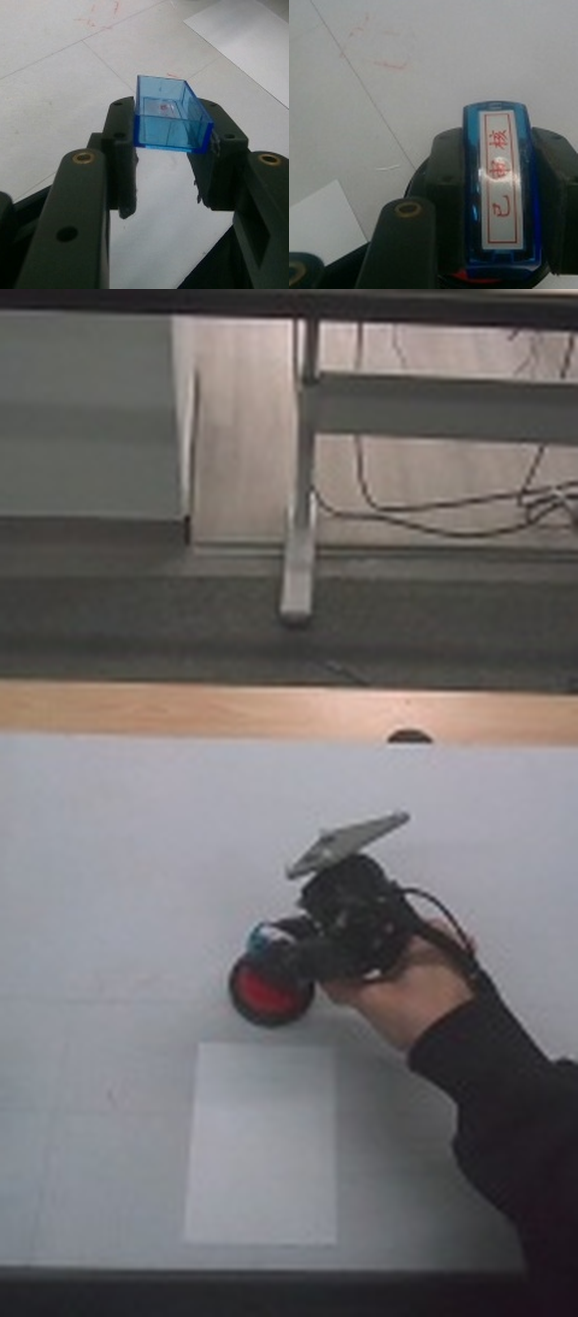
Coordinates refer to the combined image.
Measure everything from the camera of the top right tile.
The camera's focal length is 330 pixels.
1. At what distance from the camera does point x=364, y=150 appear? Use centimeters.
17.4
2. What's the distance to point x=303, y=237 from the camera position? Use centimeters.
16.2
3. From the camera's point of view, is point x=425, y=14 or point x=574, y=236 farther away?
point x=425, y=14
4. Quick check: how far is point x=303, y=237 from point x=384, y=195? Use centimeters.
4.2
